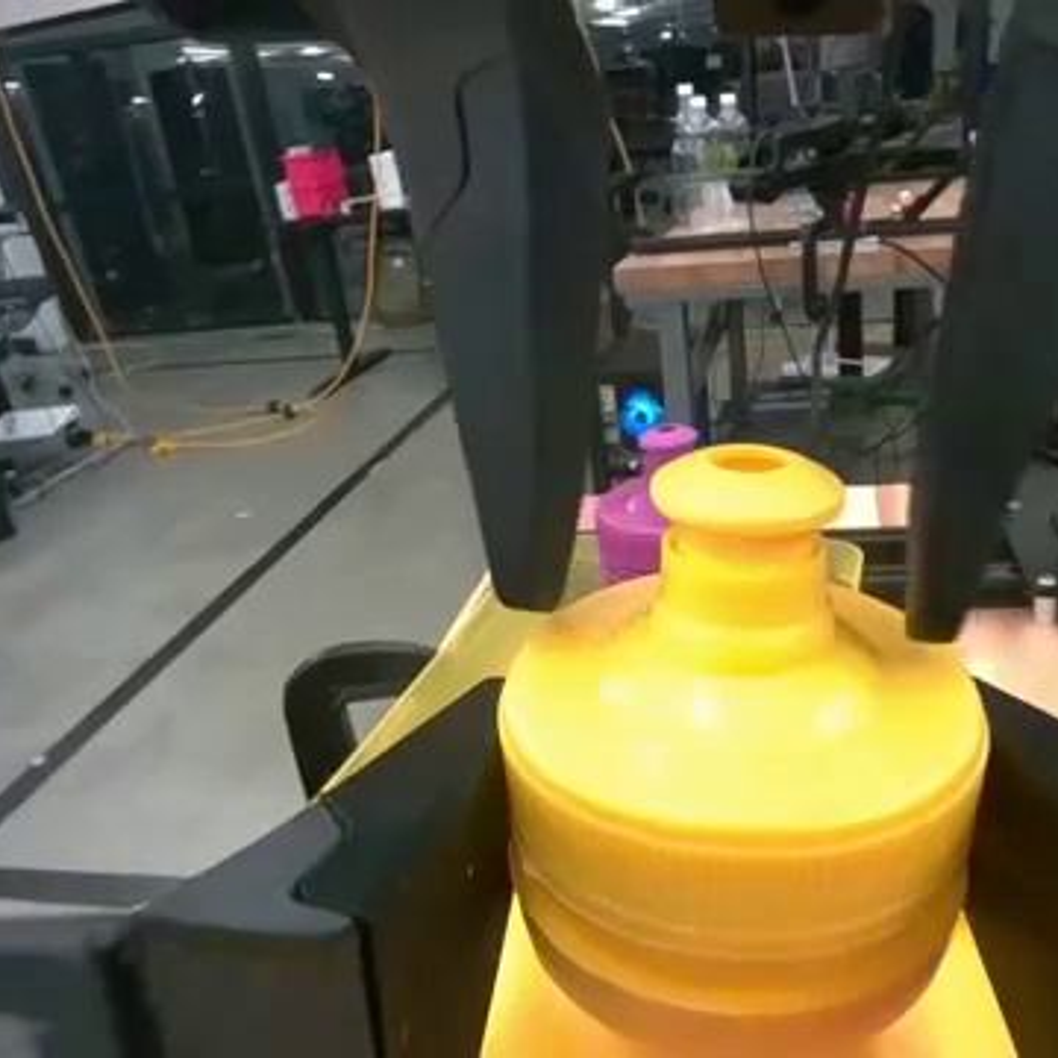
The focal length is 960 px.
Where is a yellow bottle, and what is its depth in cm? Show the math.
Pixel: (747, 736)
Edges: (502, 743), (984, 764)
Size in pixels = √((984 − 502)² + (764 − 743)²) = 482 px
True size ≈ 4.1 cm
Distance = focal length × true size ÷ size in pixels = 960 × 4.1 ÷ 482 = 8.2 cm
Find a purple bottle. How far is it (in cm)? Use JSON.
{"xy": [630, 527], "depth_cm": 27.1}
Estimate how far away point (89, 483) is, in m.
3.66
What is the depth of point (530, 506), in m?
0.09
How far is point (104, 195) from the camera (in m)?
4.78
